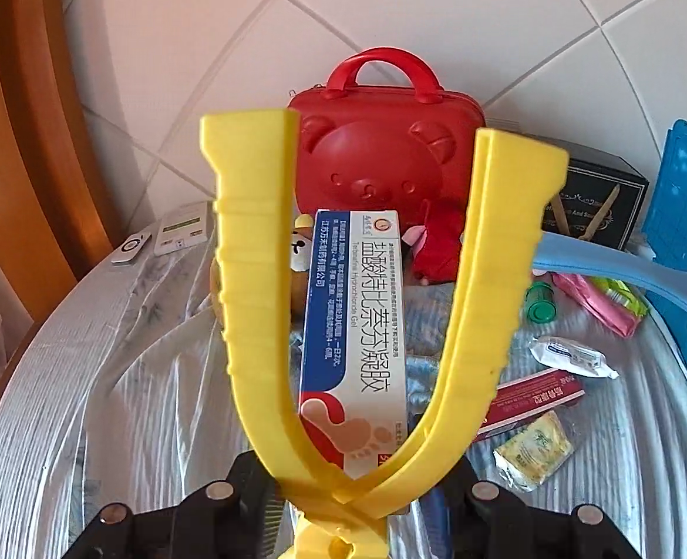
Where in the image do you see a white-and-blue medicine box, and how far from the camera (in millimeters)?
(350, 332), 134 millimeters

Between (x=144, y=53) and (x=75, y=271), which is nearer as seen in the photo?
(x=144, y=53)

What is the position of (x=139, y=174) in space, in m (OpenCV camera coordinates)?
(-0.442, -0.243, 0.678)

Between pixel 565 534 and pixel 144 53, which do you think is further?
pixel 144 53

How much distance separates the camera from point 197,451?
0.305 meters

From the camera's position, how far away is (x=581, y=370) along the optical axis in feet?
1.036

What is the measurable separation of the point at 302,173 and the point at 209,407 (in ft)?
1.186

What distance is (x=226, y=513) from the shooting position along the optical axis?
0.065 meters

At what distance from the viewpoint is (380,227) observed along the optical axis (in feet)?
0.536

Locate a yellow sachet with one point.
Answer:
(532,451)

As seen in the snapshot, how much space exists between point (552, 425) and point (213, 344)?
392mm

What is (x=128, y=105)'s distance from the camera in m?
0.578

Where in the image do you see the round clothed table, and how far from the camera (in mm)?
[127,403], 352 mm

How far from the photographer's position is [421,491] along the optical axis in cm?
7.6

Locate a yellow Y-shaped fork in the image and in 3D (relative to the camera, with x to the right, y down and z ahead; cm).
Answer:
(256, 315), at (-1.6, 0.6, 6.3)

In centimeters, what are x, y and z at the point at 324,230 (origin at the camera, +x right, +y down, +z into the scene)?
(-0.9, -2.2, 16.4)

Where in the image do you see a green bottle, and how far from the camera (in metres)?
[541,300], 0.410 metres

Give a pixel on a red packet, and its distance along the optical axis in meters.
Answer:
(532, 397), 0.314 meters

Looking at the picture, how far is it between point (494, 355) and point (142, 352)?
456 millimetres

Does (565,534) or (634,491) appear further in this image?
(634,491)

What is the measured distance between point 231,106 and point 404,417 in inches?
25.93

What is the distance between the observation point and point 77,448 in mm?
287

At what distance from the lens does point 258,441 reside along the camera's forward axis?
0.073 m
